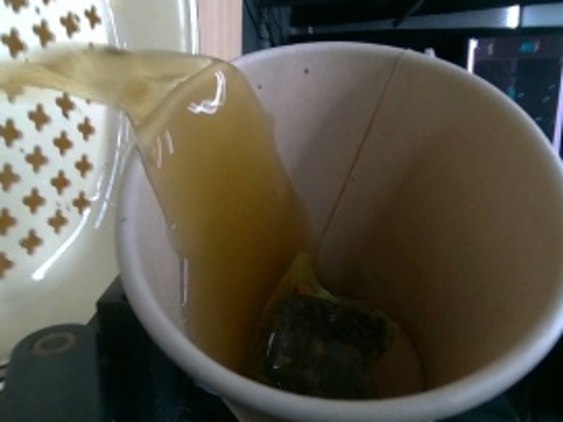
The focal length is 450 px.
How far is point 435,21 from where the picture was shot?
5.945 feet

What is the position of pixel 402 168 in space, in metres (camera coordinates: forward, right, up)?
(0.103, 0.028, 0.010)

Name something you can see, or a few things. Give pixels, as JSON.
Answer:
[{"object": "soggy tea bag", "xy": [319, 346]}, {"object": "paper cup", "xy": [371, 249]}]

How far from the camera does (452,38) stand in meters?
1.836

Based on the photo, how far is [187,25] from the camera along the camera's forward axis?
0.541ft

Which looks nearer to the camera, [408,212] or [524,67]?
[408,212]

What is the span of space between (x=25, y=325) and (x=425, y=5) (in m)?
1.895

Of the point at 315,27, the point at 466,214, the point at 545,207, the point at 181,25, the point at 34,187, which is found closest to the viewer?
the point at 545,207

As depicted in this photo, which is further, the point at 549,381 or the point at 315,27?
the point at 315,27

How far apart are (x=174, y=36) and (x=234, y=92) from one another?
0.292 ft

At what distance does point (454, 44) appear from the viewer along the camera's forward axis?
6.050 feet

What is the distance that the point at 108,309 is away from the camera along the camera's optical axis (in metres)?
0.069

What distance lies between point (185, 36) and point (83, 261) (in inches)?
3.44

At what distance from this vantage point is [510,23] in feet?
5.616

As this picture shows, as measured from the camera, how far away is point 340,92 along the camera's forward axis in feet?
0.316

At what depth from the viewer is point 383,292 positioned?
0.446 ft

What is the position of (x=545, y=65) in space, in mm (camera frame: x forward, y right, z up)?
(1589, 946, 523)

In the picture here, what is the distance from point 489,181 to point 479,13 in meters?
1.955
